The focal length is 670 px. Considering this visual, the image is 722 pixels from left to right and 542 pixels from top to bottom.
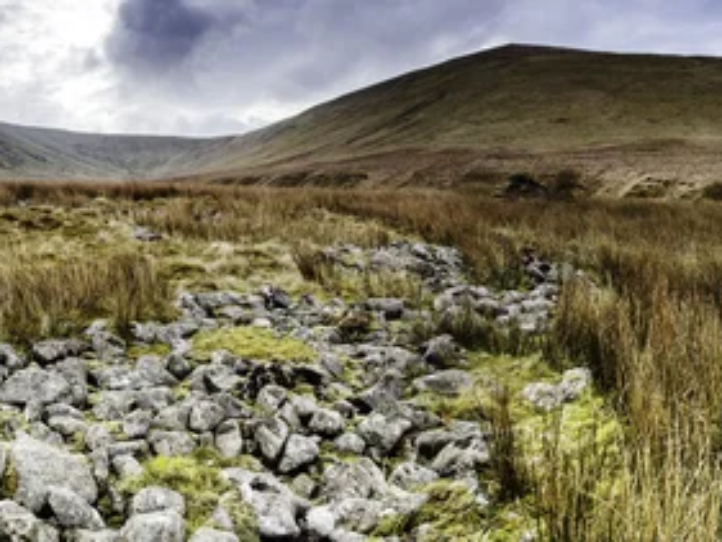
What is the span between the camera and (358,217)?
15600 mm

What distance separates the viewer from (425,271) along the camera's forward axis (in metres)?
8.16

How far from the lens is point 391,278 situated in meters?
7.02

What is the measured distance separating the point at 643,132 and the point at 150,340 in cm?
6112

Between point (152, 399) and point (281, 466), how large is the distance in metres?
0.96

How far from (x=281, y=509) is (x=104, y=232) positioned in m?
9.43

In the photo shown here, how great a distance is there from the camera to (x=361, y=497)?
2.59m

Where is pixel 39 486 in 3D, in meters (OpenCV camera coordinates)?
(-1.05, 0.73, 2.56)

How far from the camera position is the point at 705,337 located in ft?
11.1

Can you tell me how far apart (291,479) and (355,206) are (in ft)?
47.7

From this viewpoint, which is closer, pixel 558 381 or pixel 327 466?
pixel 327 466

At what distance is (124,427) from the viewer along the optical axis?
325cm

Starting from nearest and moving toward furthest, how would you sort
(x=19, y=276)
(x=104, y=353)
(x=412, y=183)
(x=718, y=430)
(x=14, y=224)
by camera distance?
1. (x=718, y=430)
2. (x=104, y=353)
3. (x=19, y=276)
4. (x=14, y=224)
5. (x=412, y=183)

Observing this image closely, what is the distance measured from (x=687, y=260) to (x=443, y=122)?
7421 centimetres

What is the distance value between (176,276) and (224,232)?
3.64 meters

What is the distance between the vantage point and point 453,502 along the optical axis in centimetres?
252

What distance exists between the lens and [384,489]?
2619 millimetres

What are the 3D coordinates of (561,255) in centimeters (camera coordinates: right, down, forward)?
(280, -22, 897)

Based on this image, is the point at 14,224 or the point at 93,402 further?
the point at 14,224

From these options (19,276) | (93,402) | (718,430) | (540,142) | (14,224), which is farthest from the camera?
(540,142)

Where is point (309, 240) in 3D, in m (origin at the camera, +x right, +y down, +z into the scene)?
(-0.68, -0.46, 10.23)

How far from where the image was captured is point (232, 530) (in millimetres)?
2415

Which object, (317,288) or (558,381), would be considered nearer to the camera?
(558,381)
